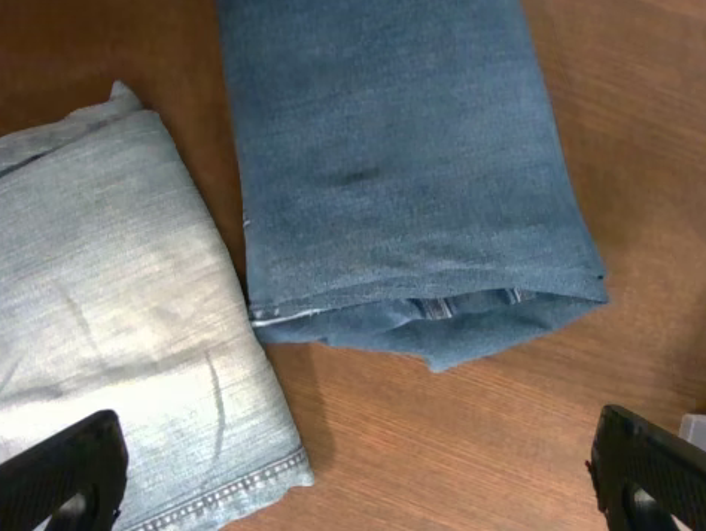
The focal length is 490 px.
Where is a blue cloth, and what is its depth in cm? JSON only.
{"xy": [423, 254], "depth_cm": 25.0}
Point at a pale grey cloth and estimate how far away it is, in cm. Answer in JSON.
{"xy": [91, 309], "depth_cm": 26.4}
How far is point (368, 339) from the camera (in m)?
0.28
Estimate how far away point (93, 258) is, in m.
0.27
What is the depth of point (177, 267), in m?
0.28
